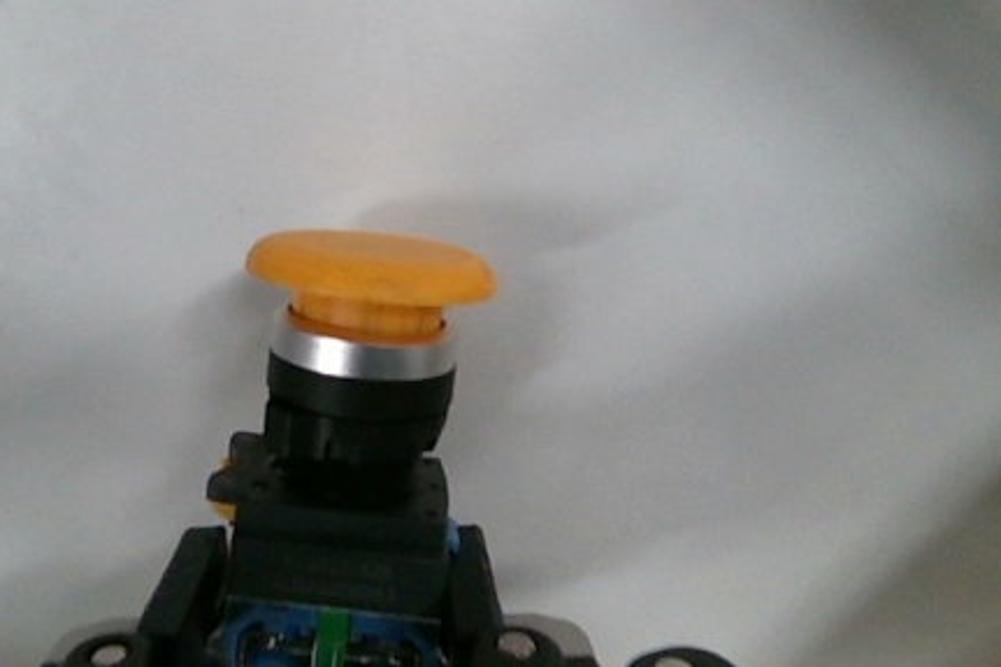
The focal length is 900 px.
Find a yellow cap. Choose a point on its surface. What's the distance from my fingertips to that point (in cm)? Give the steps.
Where the fingertips would meet: pixel (331, 572), depth ≈ 16.4 cm
Yellow cap: pixel (368, 287), depth ≈ 13.6 cm
Ahead = object depth − fingertip depth = 13.6 − 16.4 = -2.8 cm
Right of the fingertips ≈ 0.7 cm
Down from the fingertips ≈ -5.3 cm
Distance = √(ahead² + right² + down²) = √((-2.8)² + 0.7² + (-5.3)²) = 6.0 cm
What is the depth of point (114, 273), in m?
0.171
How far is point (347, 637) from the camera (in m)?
0.134
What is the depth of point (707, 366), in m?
0.171
